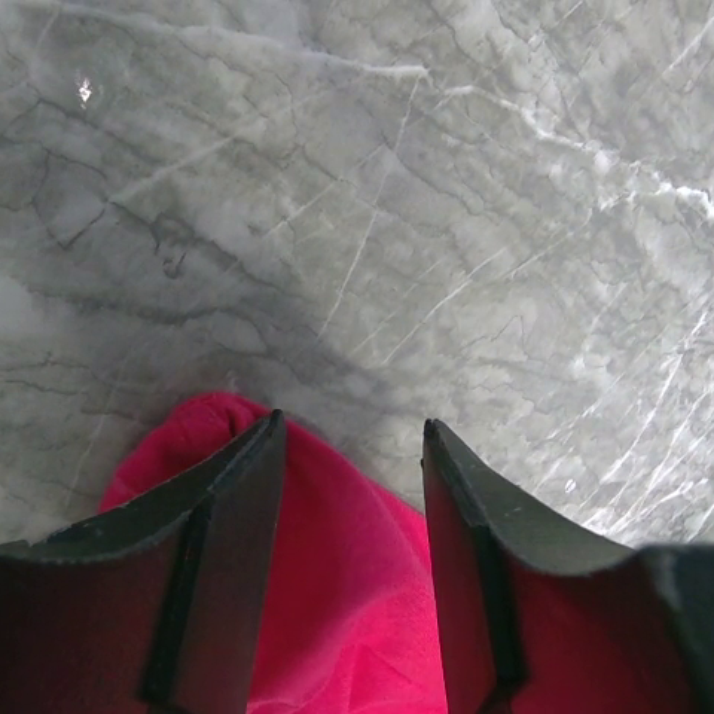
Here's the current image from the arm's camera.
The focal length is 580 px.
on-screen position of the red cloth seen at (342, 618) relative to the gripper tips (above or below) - Below.
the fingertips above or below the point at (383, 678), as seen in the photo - Above.
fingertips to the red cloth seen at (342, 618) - 0.064m.
